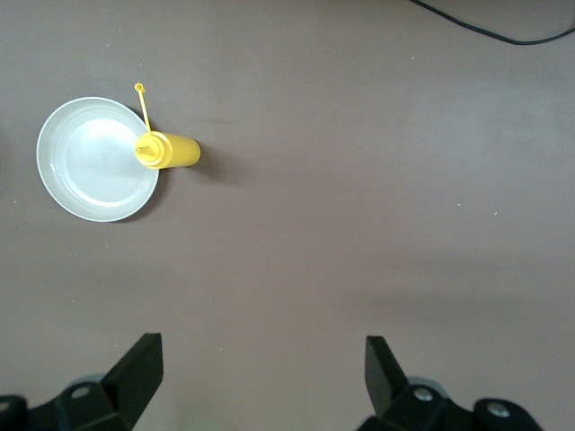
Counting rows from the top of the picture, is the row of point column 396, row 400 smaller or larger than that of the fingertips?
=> Larger
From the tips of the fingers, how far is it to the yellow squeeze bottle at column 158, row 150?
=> About 332 millimeters
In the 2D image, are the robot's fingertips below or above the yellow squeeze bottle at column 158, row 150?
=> Below
